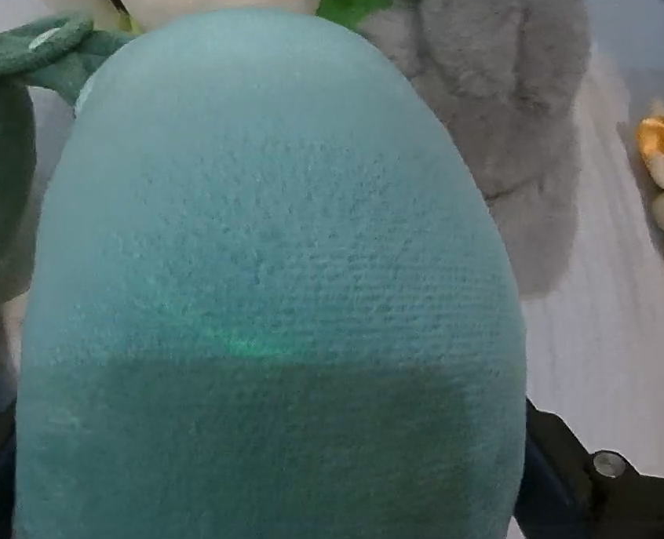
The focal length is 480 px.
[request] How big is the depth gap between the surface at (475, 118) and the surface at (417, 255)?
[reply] 3.8 inches
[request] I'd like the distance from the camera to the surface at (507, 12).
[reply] 5.6 inches
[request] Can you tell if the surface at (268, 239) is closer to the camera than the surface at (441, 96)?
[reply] yes
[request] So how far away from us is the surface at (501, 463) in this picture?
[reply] 3.0 inches
